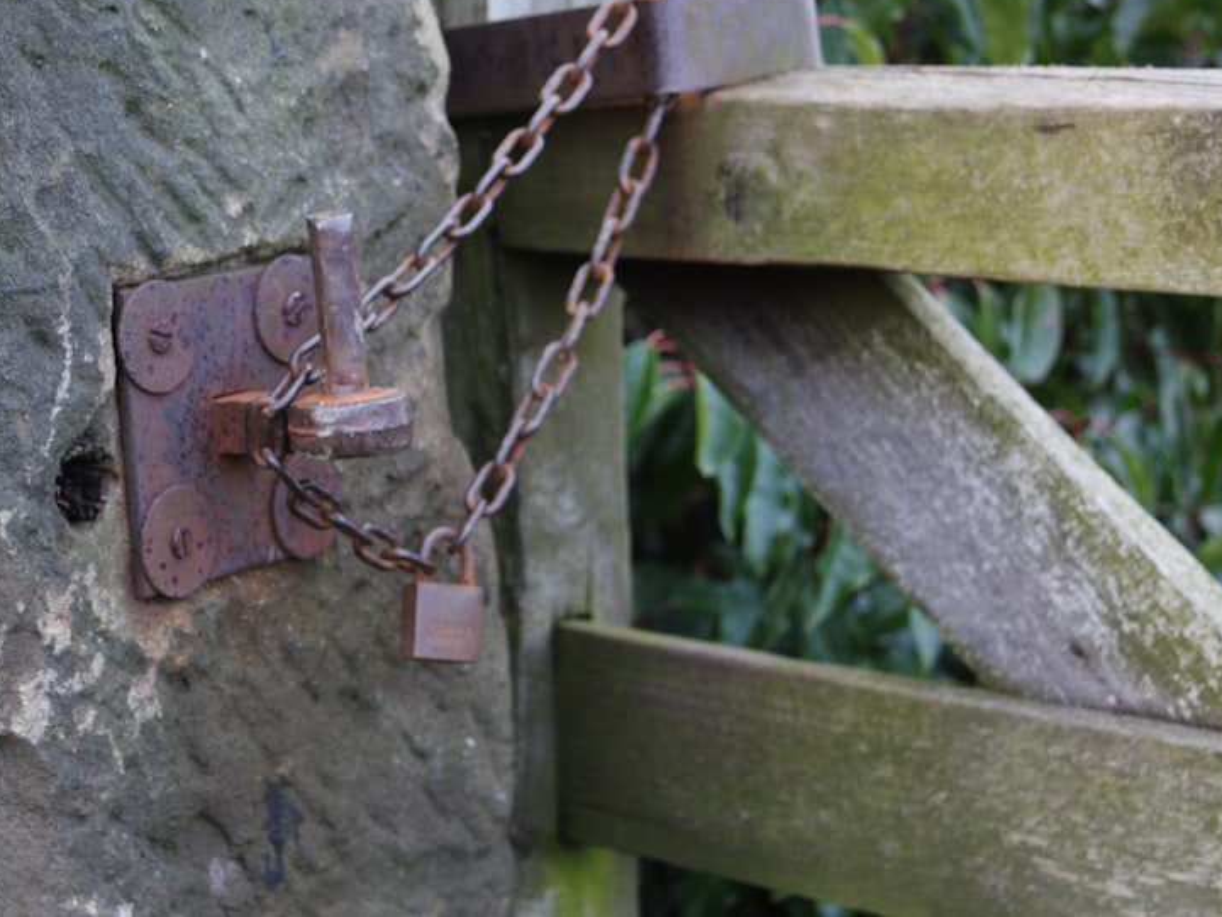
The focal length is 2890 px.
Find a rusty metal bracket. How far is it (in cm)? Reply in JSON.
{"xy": [238, 419], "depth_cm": 109.2}
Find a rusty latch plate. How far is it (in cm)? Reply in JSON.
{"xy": [648, 53], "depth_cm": 119.9}
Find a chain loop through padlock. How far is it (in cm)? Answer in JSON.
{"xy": [551, 360], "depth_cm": 115.0}
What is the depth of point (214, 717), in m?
1.10
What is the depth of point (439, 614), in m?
1.11
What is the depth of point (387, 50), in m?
1.16
